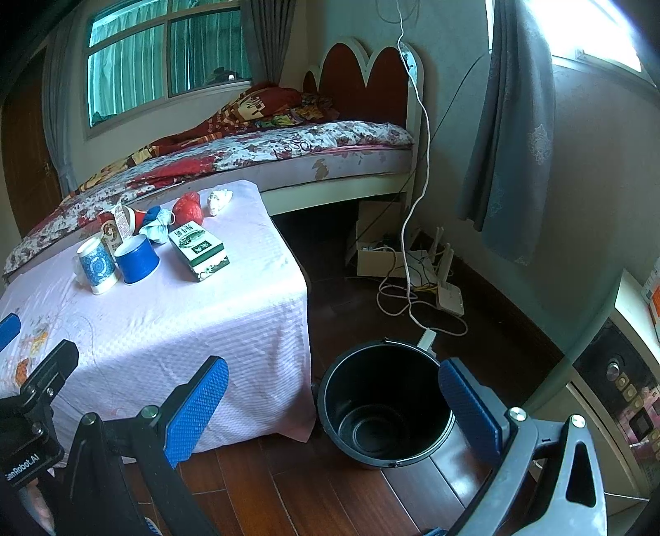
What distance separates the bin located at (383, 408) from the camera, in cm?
55.1 centimetres.
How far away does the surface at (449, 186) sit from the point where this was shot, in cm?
89.6 centimetres.
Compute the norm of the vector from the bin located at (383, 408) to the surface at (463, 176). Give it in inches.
33.3 inches.
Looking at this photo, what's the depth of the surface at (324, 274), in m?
1.019 metres.
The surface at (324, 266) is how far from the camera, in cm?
105.7 centimetres.
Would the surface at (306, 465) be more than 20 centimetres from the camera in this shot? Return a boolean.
True
